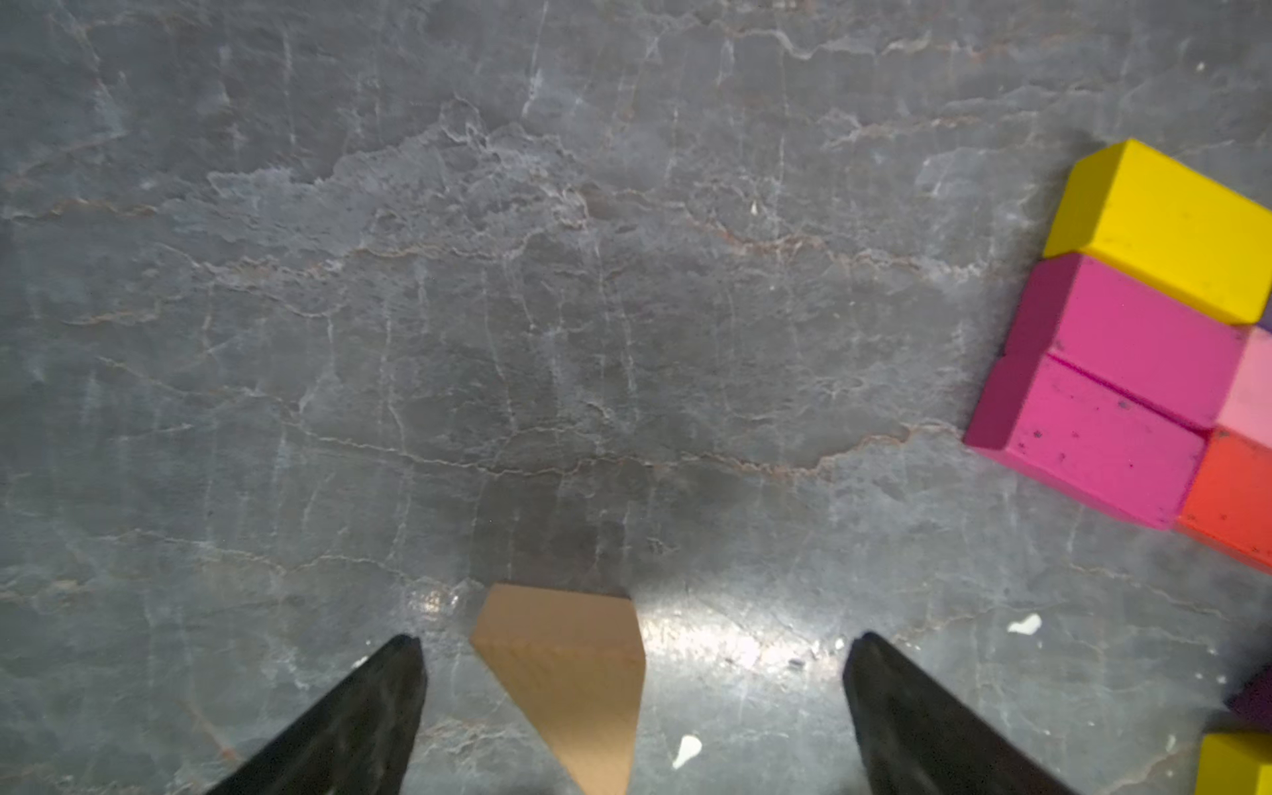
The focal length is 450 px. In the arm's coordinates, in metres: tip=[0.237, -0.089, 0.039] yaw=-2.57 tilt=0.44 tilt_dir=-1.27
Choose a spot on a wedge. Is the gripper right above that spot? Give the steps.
Wedge: pixel (568, 678)
Where the gripper would land: (619, 593)
Gap right in the picture ≈ -0.013 m
Gap up in the picture ≈ -0.008 m
Picture right, in the arm's axes = (cos(yaw), sin(yaw)) = (cos(-2.57), sin(-2.57)) = (-0.841, -0.541)
Picture up, in the arm's axes = (-sin(yaw), cos(yaw)) = (0.541, -0.841)
Move = gap right · picture right + gap up · picture up = -0.013 · (-0.841, -0.541) + (-0.008) · (0.541, -0.841) = (0.007, 0.014) m
Target = tip + move = (0.237, -0.089) + (0.007, 0.014) = (0.244, -0.075) m
Distance to move = √(0.007² + 0.014²) = 0.016 m
Lined up (within 0.02 m)? 0.016 < 0.02, so yes
